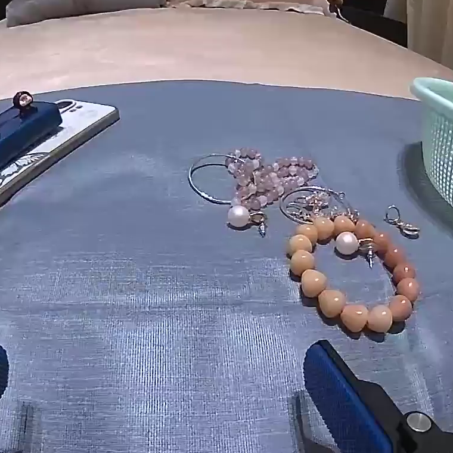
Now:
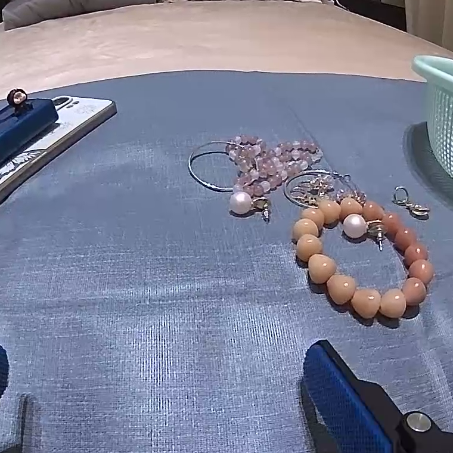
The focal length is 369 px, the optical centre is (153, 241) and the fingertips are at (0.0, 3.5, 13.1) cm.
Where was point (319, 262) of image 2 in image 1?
[311, 277]
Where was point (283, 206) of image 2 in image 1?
[279, 221]
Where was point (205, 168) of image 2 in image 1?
[204, 180]
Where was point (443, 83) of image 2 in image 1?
[439, 107]
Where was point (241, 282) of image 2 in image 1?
[236, 293]
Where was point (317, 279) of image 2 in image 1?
[309, 293]
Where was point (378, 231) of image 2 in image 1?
[369, 249]
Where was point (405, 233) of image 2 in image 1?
[395, 252]
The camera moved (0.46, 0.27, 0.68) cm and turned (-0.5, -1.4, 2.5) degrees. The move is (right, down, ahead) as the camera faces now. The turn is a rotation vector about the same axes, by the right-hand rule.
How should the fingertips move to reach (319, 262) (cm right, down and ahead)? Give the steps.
In image 1: (311, 277)
Lens distortion: too large to triangulate
Estimated depth ≈ 13.9 cm
Right of the camera ≈ 6.7 cm
Down from the camera ≈ 0.9 cm
From the fingertips = (right, down, depth) − fingertips = (6.7, 0.9, 13.9) − (0.0, 3.5, 13.1) = (6.7, -2.6, 0.8) cm
If I closed now, would that point be between the fingertips? no
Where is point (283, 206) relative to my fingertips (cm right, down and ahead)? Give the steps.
In image 1: (279, 221)
Lens distortion: small
Without the rotation = (279, 221) rotated by (0.5, 1.4, -2.5) degrees = (288, 212)
Shift in y = 212 − 206 = 6 px, too small to triangulate
Estimated depth ≈ 18.9 cm
Right of the camera ≈ 7.0 cm
Down from the camera ≈ -1.9 cm
From the fingertips = (right, down, depth) − fingertips = (7.0, -1.9, 18.9) − (0.0, 3.5, 13.1) = (7.0, -5.4, 5.8) cm
If I closed now, would that point be between the fingertips? no
